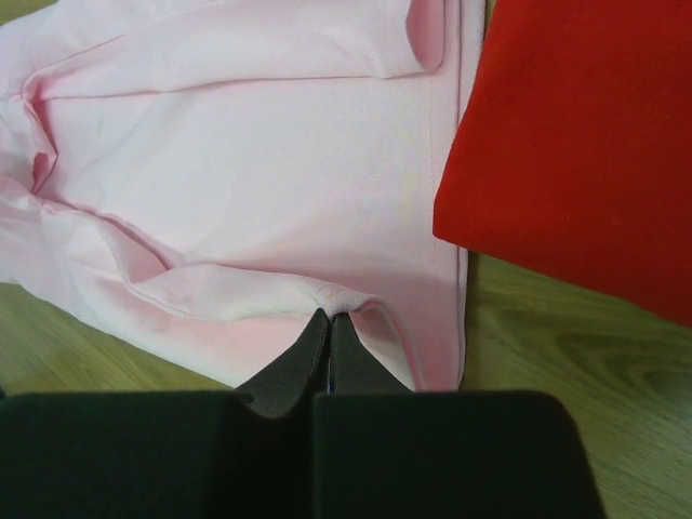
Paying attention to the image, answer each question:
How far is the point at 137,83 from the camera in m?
0.270

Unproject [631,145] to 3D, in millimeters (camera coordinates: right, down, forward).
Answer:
(74, -30, 110)

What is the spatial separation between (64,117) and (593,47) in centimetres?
38.2

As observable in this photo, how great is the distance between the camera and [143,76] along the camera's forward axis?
10.30 inches

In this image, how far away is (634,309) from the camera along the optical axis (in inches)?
5.48

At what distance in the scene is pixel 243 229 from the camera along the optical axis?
0.795 ft

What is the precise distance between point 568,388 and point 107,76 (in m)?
0.329

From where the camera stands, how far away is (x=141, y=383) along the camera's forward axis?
0.351 metres

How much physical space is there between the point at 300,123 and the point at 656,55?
14.4 centimetres

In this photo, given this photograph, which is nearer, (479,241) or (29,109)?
(479,241)

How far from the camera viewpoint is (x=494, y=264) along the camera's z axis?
164 millimetres

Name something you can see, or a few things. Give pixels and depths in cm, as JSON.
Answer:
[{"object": "pink t-shirt", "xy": [238, 141], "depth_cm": 23.2}]

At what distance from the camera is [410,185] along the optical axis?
0.177 metres

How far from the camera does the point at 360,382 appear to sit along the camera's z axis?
8.4cm

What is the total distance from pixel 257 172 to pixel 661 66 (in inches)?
6.99

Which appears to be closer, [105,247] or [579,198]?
[579,198]

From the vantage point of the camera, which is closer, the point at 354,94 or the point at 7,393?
the point at 354,94

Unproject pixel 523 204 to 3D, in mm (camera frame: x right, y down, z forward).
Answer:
(52, -17, 126)
